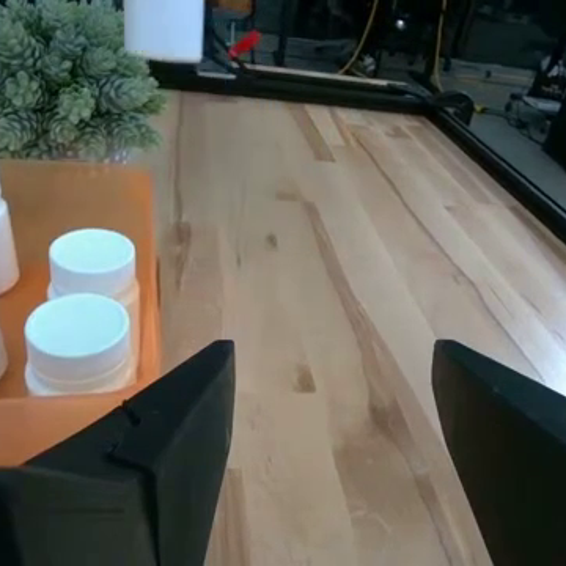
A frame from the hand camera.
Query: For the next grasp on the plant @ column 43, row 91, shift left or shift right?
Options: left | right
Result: left
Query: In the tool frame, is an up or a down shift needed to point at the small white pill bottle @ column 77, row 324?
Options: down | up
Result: down
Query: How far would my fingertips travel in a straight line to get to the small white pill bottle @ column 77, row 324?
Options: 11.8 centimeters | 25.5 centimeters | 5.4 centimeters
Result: 11.8 centimeters
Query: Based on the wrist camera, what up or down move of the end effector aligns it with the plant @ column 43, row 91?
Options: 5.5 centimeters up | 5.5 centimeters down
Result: 5.5 centimeters up
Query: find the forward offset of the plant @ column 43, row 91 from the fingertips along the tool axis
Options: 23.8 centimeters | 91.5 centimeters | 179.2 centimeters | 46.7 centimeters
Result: 23.8 centimeters
